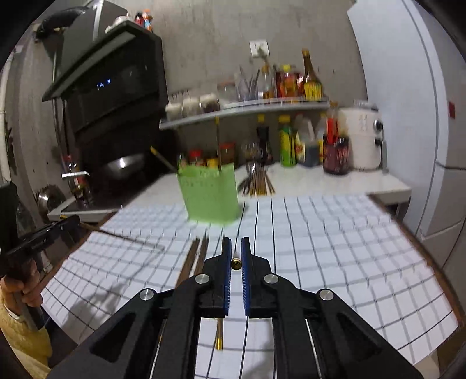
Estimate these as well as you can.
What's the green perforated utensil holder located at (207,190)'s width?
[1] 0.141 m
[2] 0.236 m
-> 1
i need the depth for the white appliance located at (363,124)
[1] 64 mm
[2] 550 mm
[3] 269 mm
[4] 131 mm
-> 2
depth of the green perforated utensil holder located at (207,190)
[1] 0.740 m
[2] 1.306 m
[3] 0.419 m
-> 3
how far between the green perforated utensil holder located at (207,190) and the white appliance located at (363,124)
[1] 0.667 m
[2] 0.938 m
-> 1
